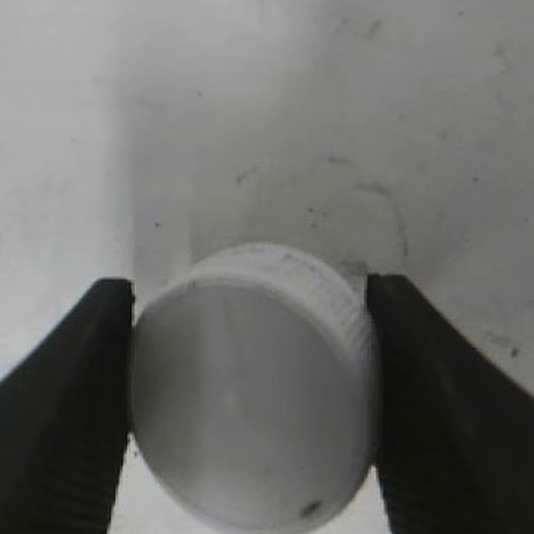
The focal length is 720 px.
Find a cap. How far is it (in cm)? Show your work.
Position in the image: (253, 404)
Edge pixels: (130, 391), (376, 391)
Size in the image = 376 - 130 = 246 px
True size: about 3.6 cm
Distance = focal length * true size / size in the image = 720 * 3.6 / 246 = 10.5 cm
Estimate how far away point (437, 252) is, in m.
0.127
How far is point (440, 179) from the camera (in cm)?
12.4
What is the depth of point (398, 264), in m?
0.129
